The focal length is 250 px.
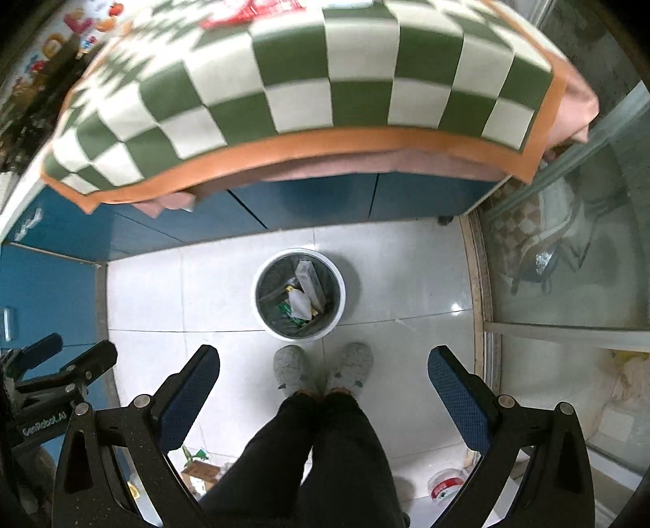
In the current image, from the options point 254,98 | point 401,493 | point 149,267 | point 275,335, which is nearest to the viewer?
point 254,98

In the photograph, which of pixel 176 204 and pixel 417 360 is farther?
pixel 417 360

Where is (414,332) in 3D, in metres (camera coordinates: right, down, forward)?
(0.367, 0.200, 0.960)

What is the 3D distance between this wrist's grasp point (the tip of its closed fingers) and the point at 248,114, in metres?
0.324

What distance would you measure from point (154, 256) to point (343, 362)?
1035 mm

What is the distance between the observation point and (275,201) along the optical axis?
2.274ft

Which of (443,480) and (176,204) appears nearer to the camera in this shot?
(176,204)

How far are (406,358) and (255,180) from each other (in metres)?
0.840

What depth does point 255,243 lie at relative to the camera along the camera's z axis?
1.050 m

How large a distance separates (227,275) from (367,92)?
3.075ft

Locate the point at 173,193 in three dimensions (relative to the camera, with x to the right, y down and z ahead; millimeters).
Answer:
(-267, -159, 385)

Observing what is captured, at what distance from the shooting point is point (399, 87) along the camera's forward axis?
0.815ft

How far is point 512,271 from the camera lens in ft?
2.487

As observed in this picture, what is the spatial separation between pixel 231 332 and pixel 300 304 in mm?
380

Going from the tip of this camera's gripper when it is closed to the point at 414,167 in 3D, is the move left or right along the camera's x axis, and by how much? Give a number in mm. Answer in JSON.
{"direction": "right", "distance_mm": 163}

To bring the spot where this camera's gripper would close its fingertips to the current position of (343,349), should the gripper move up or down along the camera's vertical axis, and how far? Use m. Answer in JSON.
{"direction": "down", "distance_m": 0.222}

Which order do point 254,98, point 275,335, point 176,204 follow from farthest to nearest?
point 275,335
point 176,204
point 254,98

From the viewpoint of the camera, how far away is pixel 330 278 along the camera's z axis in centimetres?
77.6

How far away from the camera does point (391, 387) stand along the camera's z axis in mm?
941

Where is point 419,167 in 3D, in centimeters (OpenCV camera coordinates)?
(17.0, -20.1, 39.3)

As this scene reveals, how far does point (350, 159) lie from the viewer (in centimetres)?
39.2

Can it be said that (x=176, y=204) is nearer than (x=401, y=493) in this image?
Yes

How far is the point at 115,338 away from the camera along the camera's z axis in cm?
107.0

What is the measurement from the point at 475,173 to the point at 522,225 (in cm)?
51.1

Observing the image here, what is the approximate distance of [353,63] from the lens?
0.218 meters

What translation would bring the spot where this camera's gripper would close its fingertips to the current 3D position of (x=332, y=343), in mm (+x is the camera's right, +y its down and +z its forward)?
(41, 200, 849)

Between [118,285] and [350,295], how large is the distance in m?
1.258
